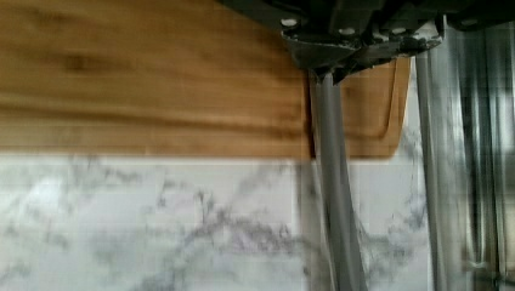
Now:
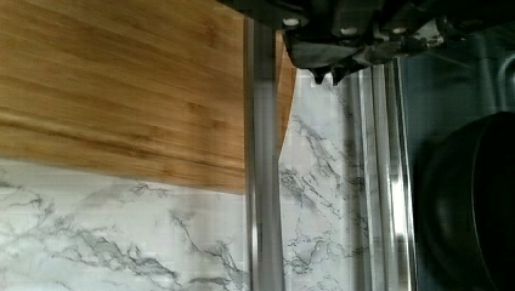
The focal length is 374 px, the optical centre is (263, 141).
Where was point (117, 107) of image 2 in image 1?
[266, 90]
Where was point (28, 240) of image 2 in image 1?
[198, 236]
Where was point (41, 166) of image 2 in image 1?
[198, 160]
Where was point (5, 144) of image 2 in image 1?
[177, 148]
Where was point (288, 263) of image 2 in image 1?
[407, 221]
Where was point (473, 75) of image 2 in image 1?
out of view
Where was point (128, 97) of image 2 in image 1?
[274, 78]
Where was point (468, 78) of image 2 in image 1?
out of view
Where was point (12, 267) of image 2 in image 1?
[188, 264]
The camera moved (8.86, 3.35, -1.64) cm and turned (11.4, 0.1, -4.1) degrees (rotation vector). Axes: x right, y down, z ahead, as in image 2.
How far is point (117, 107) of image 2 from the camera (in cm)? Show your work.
Match in image 1: (266, 90)
Lens distortion: small
With the camera's turn undone = (266, 90) rotated by (-11.4, -0.1, 4.1) degrees = (266, 165)
Shift in x = 266 - 117 = 149 px
Pixels from centre = 266 - 263 = 3 px
Depth = (focal length * move right - pixels from centre * move ahead) / shift = (374 * 8.86 - 3 * (-1.64)) / 149 = (3313.64 - (-4.92)) / 149 = 3318.56 / 149 = 22.3 cm
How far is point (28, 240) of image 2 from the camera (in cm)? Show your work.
Match in image 1: (198, 236)
Lens distortion: small
With the camera's turn undone = (198, 236) rotated by (-11.4, -0.1, 4.1) degrees = (183, 315)
Shift in x = 183 - 28 = 155 px
Pixels from centre = 183 - 263 = -80 px
Depth = (focal length * move right - pixels from centre * move ahead) / shift = (374 * 8.86 - (-80) * (-1.64)) / 155 = (3313.64 - 131.2) / 155 = 3182.44 / 155 = 20.5 cm
